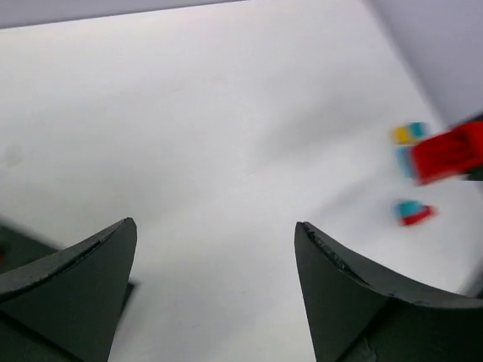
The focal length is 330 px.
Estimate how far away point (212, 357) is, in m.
0.41
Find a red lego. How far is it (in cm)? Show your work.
Position in the image: (466, 147)
Endpoints: (448, 132), (464, 172)
Size in pixels = √((464 − 448)² + (172 − 132)²) = 43 px
Real size ≈ 3.3 cm
Depth = focal length × real size ÷ size in pixels = 330 × 3.3 ÷ 43 = 25.3 cm
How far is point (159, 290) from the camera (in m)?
0.41
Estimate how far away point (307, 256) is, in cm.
13.0
